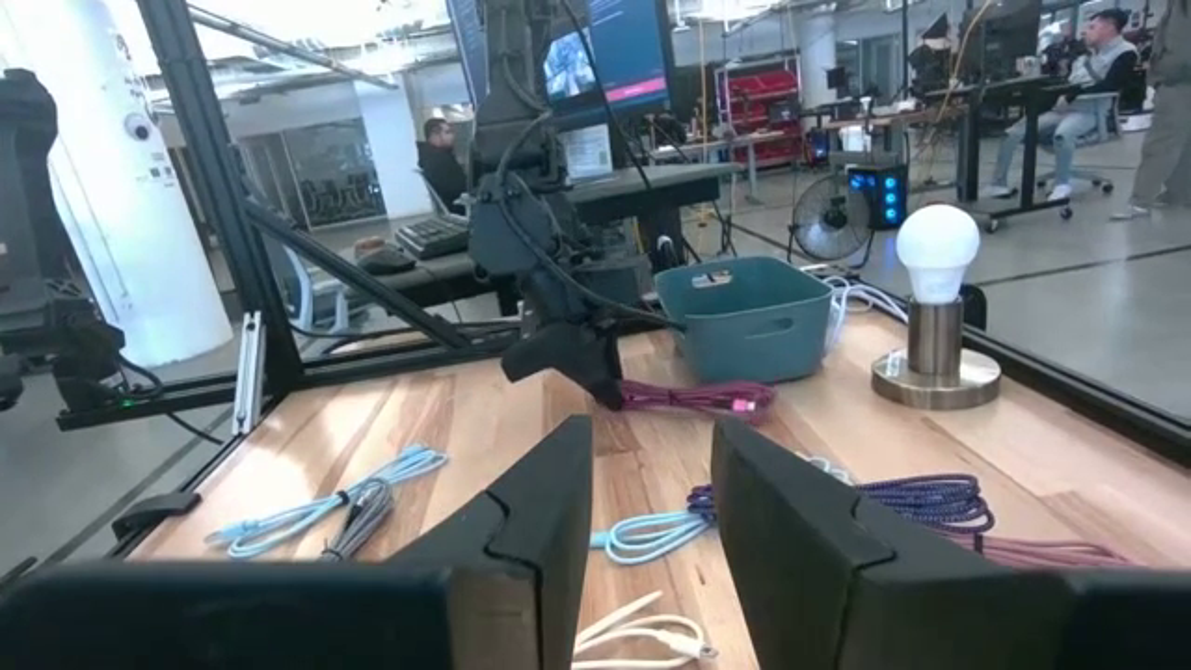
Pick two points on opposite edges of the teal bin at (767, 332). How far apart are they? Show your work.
Physical span ~ 13.4 cm
Opposite edges: (676, 320), (827, 320)
Span in the image = 827 - 676 = 151 px
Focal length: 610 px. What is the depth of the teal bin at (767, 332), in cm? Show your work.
Distance from the camera = focal length * physical span / span in the image = 610 * 13.4 / 151 = 54.1 cm
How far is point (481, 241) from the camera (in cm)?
45.9
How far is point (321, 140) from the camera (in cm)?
423.1
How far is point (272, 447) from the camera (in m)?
0.605
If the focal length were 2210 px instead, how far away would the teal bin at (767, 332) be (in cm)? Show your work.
Distance from the camera = focal length * physical span / span in the image = 2210 * 13.4 / 151 = 196.1 cm
